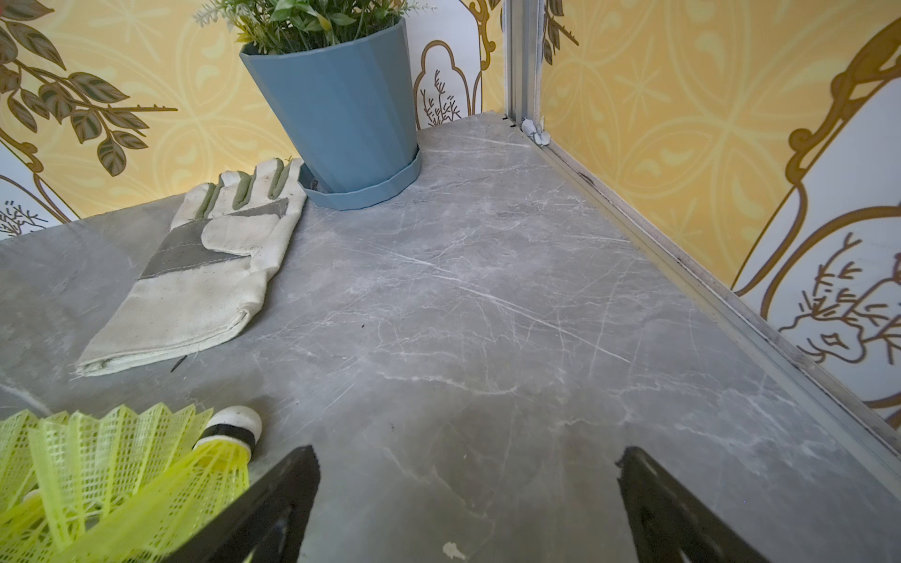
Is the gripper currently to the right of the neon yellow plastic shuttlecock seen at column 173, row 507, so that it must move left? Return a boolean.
True

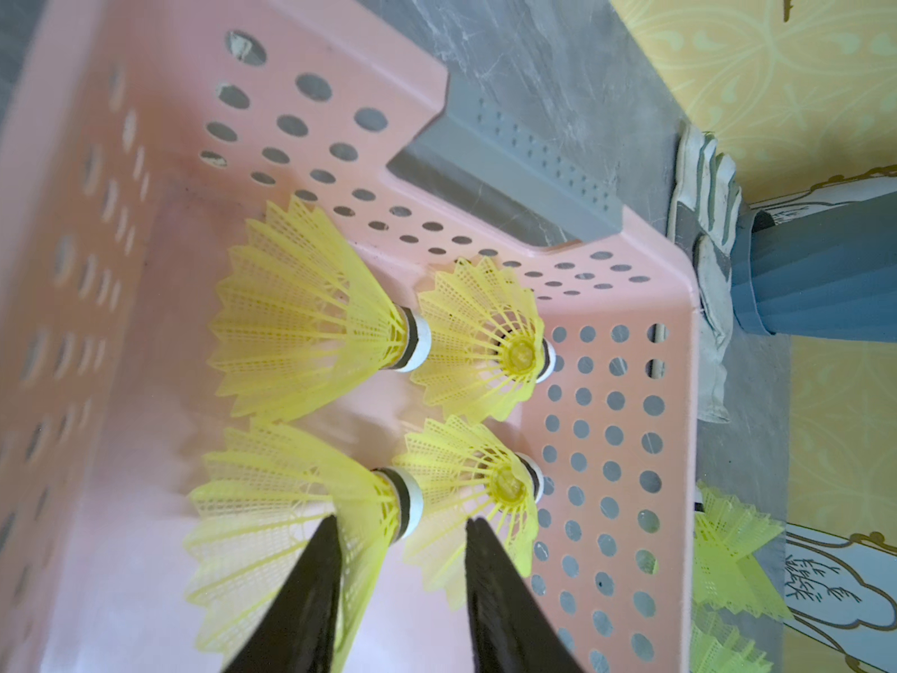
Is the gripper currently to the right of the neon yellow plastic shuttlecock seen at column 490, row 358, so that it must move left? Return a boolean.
False

